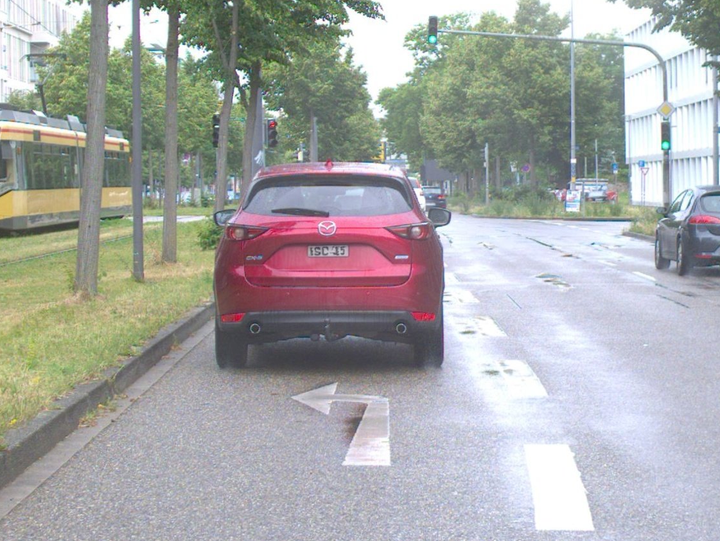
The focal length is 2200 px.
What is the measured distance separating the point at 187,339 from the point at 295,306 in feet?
10.3

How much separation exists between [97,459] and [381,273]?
4.76 metres

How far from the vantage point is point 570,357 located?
18968 millimetres

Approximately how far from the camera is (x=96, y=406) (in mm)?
13621

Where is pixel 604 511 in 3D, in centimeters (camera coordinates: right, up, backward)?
(114, -112, -1027)

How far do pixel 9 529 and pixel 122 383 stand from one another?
530 cm

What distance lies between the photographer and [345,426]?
1374cm

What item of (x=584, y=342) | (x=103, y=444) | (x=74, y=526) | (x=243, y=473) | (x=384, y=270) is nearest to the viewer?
(x=74, y=526)

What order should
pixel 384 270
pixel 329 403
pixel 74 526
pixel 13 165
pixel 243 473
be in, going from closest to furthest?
pixel 74 526 < pixel 243 473 < pixel 329 403 < pixel 384 270 < pixel 13 165

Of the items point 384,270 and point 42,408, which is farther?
point 384,270

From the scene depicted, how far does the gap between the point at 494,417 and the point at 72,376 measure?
2.89 meters

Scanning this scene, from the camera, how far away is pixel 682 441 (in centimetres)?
1295

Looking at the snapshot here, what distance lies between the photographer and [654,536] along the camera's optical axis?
9745mm

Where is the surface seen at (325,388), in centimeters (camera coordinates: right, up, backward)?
(-25, -87, -1626)

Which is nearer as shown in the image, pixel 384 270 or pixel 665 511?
pixel 665 511

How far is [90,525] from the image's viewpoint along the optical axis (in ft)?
32.9

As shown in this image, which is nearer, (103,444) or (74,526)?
(74,526)

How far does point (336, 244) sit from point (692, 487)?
594cm

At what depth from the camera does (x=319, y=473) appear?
11.6m

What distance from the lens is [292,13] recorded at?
52.1 metres

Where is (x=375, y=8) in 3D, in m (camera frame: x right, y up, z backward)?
(0.38, 6.37, -53.83)

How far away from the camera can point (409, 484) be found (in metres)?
11.3

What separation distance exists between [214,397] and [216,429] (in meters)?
2.11
